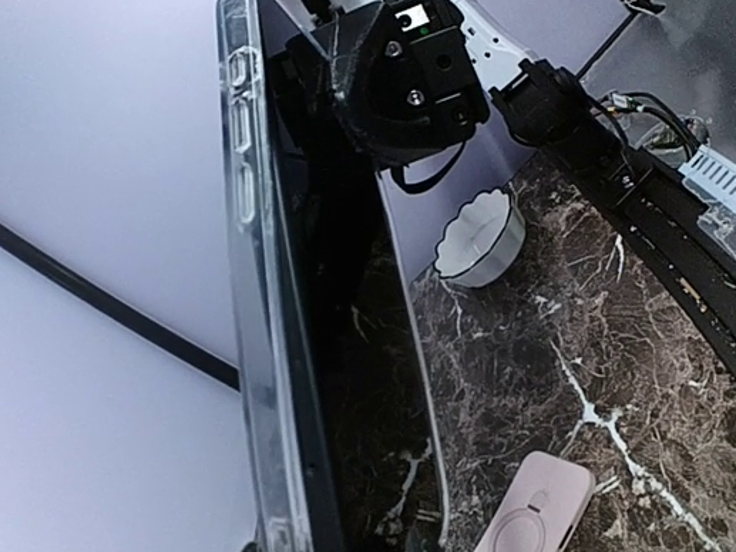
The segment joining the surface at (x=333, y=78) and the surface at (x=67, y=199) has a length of 85.9 cm.
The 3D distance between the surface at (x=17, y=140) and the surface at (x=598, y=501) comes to 100.0 cm.
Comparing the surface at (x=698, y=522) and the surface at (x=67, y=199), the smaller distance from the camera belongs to the surface at (x=698, y=522).
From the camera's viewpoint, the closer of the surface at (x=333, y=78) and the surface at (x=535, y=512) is the surface at (x=333, y=78).
